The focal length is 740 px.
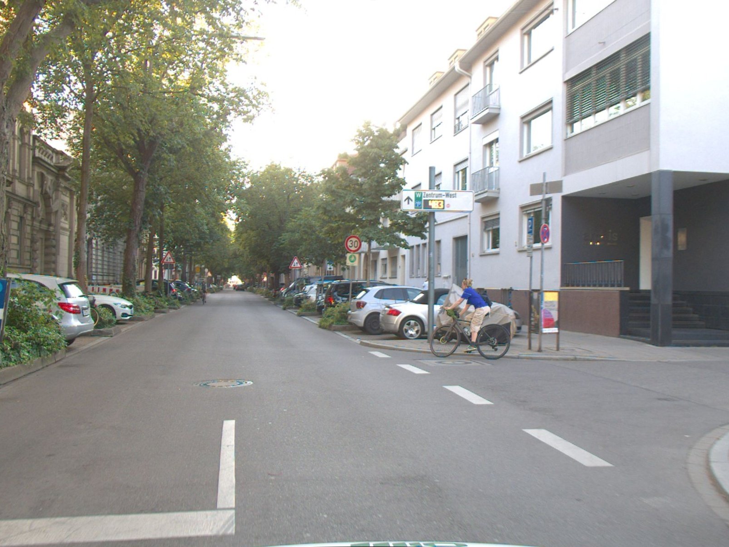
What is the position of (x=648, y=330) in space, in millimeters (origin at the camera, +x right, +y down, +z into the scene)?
(7288, 1387, 18835)

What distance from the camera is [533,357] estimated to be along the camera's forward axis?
1531 centimetres

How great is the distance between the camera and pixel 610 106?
66.5 feet

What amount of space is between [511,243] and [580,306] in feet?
19.6

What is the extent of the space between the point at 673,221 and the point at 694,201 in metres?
3.35

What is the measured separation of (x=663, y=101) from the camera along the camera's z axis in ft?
57.9

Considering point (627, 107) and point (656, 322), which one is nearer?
point (656, 322)

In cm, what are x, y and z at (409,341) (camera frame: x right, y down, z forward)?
(116, 167, 1903)

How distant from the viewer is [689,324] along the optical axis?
19.7 meters

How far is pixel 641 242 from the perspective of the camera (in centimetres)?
2290

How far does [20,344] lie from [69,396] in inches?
92.2

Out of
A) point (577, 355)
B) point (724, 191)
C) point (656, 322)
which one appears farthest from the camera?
point (724, 191)

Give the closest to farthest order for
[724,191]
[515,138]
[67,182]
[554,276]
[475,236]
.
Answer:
[724,191], [554,276], [515,138], [475,236], [67,182]

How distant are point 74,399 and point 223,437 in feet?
11.3

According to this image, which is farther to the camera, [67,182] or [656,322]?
[67,182]

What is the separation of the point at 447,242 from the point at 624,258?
13122 millimetres

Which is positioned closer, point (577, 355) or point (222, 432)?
point (222, 432)

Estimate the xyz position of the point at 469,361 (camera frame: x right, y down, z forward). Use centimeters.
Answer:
(212, 168, 1472)

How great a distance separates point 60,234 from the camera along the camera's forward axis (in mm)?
40579

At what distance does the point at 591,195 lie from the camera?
22459 millimetres

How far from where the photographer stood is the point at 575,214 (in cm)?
2295

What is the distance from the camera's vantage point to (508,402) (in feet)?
31.0

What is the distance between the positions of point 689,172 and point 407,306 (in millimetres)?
7780
